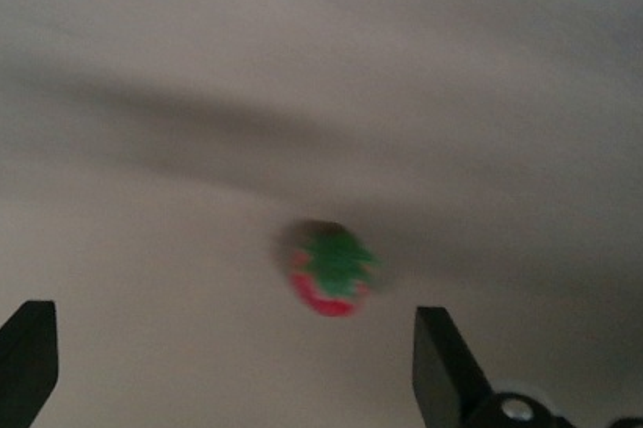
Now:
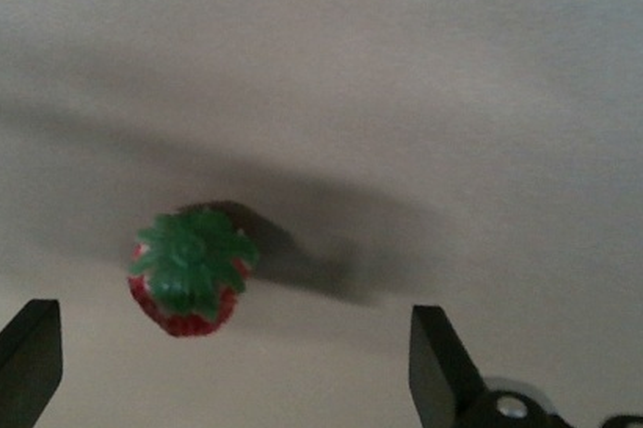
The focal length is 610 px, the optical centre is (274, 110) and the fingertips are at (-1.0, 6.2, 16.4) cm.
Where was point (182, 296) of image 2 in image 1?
[335, 289]
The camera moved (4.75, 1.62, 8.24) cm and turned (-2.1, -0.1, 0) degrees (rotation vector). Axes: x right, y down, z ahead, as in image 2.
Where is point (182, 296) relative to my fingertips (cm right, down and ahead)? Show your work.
Match in image 1: (335, 289)
Lens distortion: small
With the camera's turn undone = (335, 289) rotated by (2.1, 0.1, 0) degrees = (335, 265)
Disparity in x = 335 − 182 = 153 px
Pixels from centre = 335 − 274 = 61 px
Depth = (focal length × move right − pixels from centre × move ahead) / disparity = (610 × 4.75 − 61 × 8.24) / 153 = (2897.5 − 502.64) / 153 = 2394.86 / 153 = 15.7 cm
Right of the camera = (x − centre x) × depth / focal length = (182 − 274) × 15.7 / 610 = -2.4 cm
Down from the camera = (y − centre y) × depth / focal length = (296 − 110) × 15.7 / 610 = 4.8 cm
Offset = (right, down, depth) − fingertips = (-2.4, 4.8, 15.7) − (-1.0, 6.2, 16.4) = (-1.4, -1.4, -0.7) cm
Is that point where the fingertips would close? maybe
